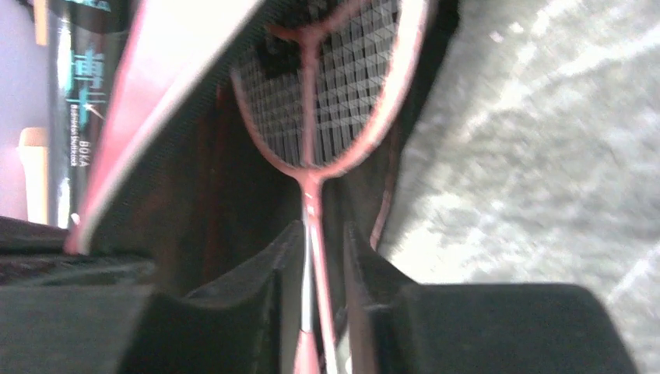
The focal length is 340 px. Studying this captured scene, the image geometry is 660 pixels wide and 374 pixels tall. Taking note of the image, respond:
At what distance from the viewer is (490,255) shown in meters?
0.21

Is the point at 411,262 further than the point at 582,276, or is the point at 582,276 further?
the point at 411,262

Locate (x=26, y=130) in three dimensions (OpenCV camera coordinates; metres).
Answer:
(-0.450, -0.080, 0.485)

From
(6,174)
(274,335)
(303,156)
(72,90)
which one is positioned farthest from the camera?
(6,174)

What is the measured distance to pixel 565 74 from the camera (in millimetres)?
179

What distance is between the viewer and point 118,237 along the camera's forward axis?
15.5 cm

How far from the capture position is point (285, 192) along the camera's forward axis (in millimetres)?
270

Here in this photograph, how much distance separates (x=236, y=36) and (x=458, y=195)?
0.16 metres

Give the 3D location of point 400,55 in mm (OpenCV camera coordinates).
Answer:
(28, -56, 145)

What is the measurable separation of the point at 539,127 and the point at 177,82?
184mm

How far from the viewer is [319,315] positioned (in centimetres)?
24.9

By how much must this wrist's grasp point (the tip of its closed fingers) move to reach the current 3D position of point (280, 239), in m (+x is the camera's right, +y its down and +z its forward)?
(-0.014, 0.000, -0.031)

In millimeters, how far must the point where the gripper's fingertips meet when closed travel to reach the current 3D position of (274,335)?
67

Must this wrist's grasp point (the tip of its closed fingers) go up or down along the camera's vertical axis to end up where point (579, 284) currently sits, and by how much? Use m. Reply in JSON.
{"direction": "down", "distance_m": 0.036}

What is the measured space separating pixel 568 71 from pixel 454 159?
75 millimetres

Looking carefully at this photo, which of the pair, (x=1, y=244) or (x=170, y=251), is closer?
(x=1, y=244)

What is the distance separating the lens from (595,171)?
0.581 feet

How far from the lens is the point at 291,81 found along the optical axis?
232 millimetres

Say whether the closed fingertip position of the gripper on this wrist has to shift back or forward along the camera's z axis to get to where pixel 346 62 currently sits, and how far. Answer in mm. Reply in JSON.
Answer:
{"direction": "forward", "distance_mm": 42}

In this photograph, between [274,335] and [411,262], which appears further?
[411,262]

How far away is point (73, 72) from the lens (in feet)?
1.08

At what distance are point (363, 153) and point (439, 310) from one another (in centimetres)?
14.6

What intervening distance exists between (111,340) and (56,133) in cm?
42.0

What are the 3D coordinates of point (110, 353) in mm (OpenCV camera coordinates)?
(-21, 15, 31)

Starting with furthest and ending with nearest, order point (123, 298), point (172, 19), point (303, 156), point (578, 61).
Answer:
point (303, 156) > point (578, 61) > point (172, 19) > point (123, 298)

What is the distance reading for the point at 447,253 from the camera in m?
0.22

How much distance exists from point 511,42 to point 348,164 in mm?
117
